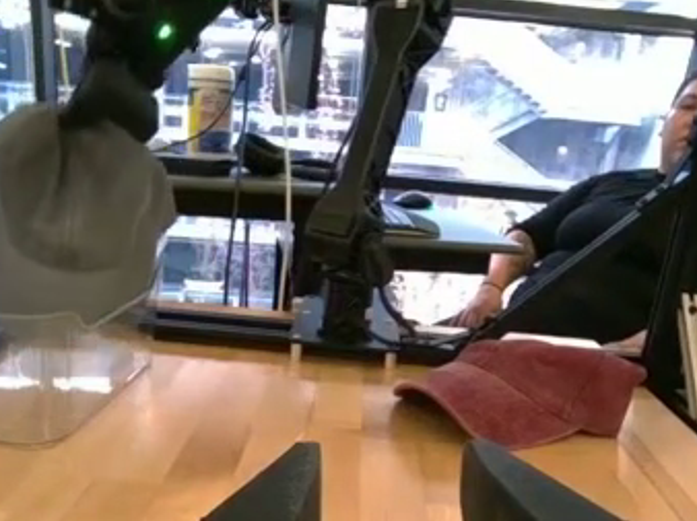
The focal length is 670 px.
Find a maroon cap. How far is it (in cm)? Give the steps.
Location: (526, 392)
Endpoints: (399, 394), (632, 394)
Span in pixels = 632 - 399 = 233 px
True span ≈ 21.8 cm
Distance from the camera = focal length * true span / span in pixels = 670 * 21.8 / 233 = 62.7 cm
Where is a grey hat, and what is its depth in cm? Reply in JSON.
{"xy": [83, 209], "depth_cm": 57.5}
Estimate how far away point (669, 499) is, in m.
0.514
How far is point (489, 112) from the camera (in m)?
3.214
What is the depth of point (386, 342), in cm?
75.8
